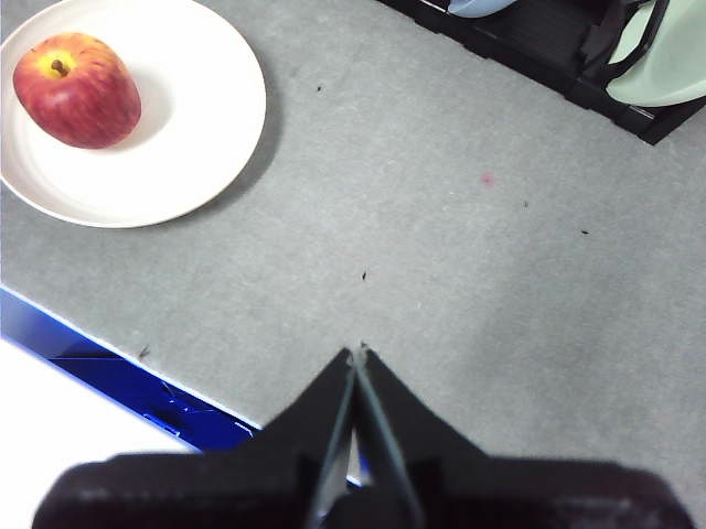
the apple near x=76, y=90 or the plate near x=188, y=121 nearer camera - The apple.
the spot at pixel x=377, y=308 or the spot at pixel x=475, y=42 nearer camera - The spot at pixel x=377, y=308.
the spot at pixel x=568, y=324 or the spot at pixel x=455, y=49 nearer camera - The spot at pixel x=568, y=324.
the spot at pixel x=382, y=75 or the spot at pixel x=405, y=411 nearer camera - The spot at pixel x=405, y=411.
